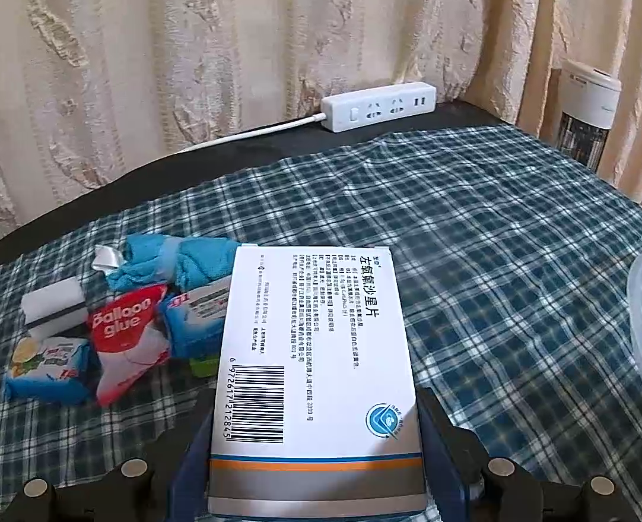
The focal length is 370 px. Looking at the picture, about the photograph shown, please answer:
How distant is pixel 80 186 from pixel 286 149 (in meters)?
0.276

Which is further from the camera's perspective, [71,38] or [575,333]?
[71,38]

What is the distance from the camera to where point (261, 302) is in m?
0.122

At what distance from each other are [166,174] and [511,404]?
0.422 metres

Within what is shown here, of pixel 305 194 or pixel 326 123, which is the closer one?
pixel 305 194

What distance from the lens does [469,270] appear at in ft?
0.839

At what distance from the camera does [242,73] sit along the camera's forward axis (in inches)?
15.98

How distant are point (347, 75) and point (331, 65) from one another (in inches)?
1.10

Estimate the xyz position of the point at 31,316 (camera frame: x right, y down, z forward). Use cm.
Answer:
(-20.9, 3.3, 20.1)

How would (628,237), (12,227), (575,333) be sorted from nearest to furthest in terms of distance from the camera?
1. (575,333)
2. (628,237)
3. (12,227)

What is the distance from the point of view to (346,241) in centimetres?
29.2

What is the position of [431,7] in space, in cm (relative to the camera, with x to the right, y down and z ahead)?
(14.9, -35.4, 40.0)

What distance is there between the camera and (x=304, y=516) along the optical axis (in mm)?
81

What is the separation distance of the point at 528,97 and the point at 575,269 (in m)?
0.454

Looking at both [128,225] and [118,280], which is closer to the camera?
[118,280]

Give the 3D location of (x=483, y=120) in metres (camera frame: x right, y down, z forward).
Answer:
(0.247, -0.221, 0.497)

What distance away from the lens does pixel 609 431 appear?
15.0 centimetres

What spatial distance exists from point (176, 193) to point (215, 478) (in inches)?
13.69

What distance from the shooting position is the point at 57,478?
150 millimetres

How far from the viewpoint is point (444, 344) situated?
0.690ft

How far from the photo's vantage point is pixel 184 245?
0.239 metres

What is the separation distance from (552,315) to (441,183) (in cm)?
17.8

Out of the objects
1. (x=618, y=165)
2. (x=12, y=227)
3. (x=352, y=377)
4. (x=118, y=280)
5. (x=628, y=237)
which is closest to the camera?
(x=352, y=377)
